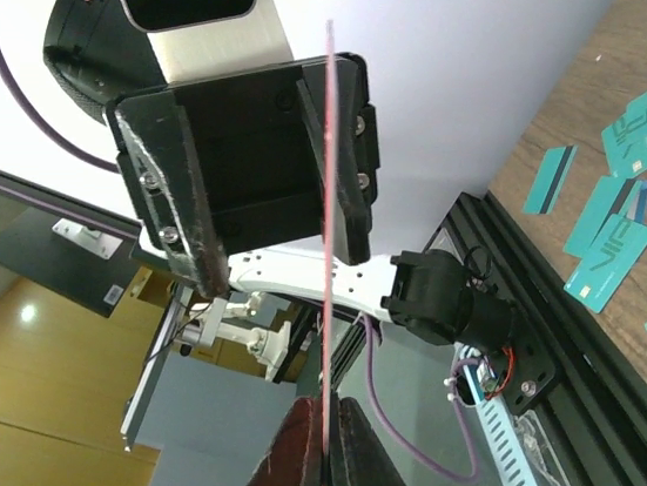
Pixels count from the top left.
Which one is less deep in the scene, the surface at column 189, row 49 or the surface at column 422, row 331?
Closer: the surface at column 189, row 49
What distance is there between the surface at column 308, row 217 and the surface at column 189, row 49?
~0.078 m
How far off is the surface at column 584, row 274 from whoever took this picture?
Maybe 0.444 m.
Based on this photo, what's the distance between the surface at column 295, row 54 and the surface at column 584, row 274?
Close to 0.466 m.
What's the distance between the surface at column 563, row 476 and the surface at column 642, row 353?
Roughly 0.121 m.
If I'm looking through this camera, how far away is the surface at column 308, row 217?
That's 0.192 m.
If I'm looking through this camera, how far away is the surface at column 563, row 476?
I'd estimate 0.377 m.
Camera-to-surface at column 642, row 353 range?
Approximately 0.358 m.
